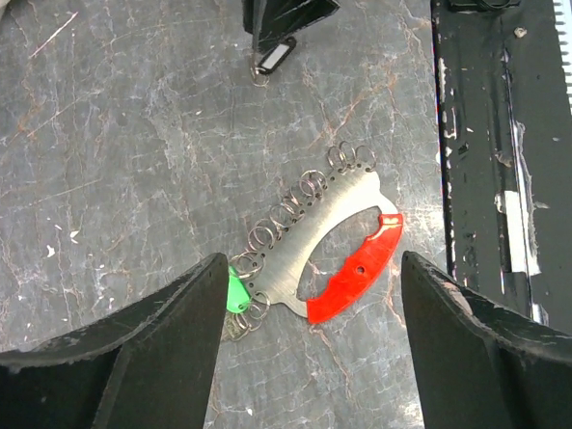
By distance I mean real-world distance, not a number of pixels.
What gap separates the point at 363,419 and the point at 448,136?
0.249 m

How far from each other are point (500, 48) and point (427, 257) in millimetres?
213

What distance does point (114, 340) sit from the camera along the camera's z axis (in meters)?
0.080

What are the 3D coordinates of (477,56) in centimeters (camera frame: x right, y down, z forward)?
(18.1, -14.9, 37.7)

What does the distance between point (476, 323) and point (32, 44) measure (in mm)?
516

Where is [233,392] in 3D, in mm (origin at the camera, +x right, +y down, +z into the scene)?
(-41, 143, 338)

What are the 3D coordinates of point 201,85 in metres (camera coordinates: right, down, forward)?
(-0.082, -0.126, 0.411)

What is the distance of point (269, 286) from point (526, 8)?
359 millimetres

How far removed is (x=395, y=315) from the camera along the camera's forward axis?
0.334 m

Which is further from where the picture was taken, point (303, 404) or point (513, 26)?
point (513, 26)

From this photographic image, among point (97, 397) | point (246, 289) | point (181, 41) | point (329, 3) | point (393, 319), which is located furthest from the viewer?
point (181, 41)

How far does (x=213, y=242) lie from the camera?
37.1 cm

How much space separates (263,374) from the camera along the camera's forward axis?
33.9 centimetres

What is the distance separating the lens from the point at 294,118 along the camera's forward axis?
389 millimetres

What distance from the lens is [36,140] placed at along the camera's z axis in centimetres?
42.1

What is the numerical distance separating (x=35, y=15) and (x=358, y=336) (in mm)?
467

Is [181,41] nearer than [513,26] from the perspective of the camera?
No

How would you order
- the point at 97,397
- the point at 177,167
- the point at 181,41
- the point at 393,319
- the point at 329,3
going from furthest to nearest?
1. the point at 181,41
2. the point at 177,167
3. the point at 393,319
4. the point at 329,3
5. the point at 97,397

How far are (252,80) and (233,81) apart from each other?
0.018 meters

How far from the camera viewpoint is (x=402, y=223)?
34.8cm

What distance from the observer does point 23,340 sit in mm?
374

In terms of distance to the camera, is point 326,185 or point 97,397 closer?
point 97,397

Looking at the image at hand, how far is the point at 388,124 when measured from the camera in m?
0.374
